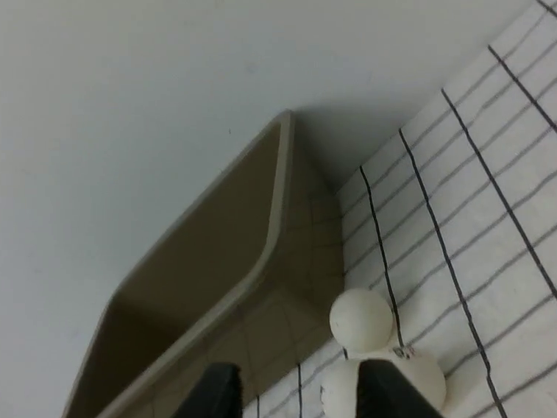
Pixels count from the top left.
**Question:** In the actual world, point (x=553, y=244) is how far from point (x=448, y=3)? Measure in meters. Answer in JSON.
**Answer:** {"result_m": 0.250}

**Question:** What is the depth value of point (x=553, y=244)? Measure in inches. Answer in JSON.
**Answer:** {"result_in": 14.8}

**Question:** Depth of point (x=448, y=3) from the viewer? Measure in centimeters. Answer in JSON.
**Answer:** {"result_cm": 54.4}

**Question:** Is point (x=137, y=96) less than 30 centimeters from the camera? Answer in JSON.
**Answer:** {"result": false}

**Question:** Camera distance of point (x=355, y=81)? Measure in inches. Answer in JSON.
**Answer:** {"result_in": 22.7}

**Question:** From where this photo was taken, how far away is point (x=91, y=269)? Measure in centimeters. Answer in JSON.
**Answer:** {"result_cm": 68.3}

